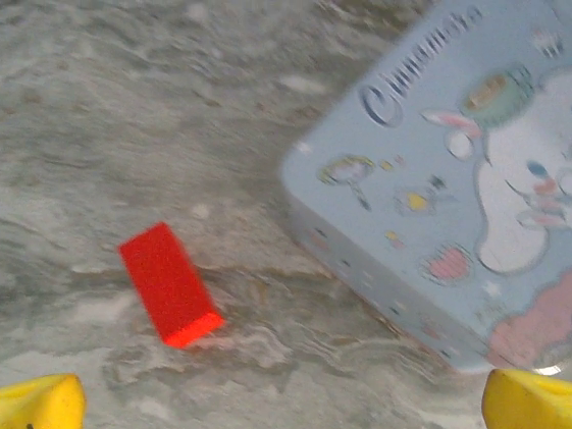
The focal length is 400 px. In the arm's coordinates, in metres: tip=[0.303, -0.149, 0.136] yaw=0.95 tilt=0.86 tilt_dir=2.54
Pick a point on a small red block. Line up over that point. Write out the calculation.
Small red block: pixel (170, 286)
Where the gripper would land: (282, 404)
Error right in the image ≈ -0.056 m
Error up in the image ≈ 0.054 m
Image right, in the arm's axes = (cos(yaw), sin(yaw)) = (cos(0.95), sin(0.95)) = (0.582, 0.813)
Image up, in the arm's axes = (-sin(yaw), cos(yaw)) = (-0.813, 0.582)
Move = error right * image right + error up * image up = -0.056 * (0.582, 0.813) + 0.054 * (-0.813, 0.582) = (-0.076, -0.014) m
Goal = tip + move = (0.303, -0.149) + (-0.076, -0.014) = (0.227, -0.163) m
Distance to move = sqrt((-0.076)^2 + (-0.014)^2) = 0.077 m
Lined up to begin with (within 0.02 m)? 0.077 >= 0.02, so no
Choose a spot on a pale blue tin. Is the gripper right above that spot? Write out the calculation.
Pale blue tin: pixel (454, 195)
Where the gripper would land: (282, 404)
Error right in the image ≈ 0.071 m
Error up in the image ≈ 0.076 m
Image right, in the arm's axes = (cos(yaw), sin(yaw)) = (cos(0.95), sin(0.95)) = (0.582, 0.813)
Image up, in the arm's axes = (-sin(yaw), cos(yaw)) = (-0.813, 0.582)
Move = error right * image right + error up * image up = 0.071 * (0.582, 0.813) + 0.076 * (-0.813, 0.582) = (-0.020, 0.102) m
Goal = tip + move = (0.303, -0.149) + (-0.020, 0.102) = (0.283, -0.047) m
Distance to move = sqrt((-0.020)^2 + 0.102^2) = 0.104 m
Lined up (within 0.02 m)? 0.104 >= 0.02, so no
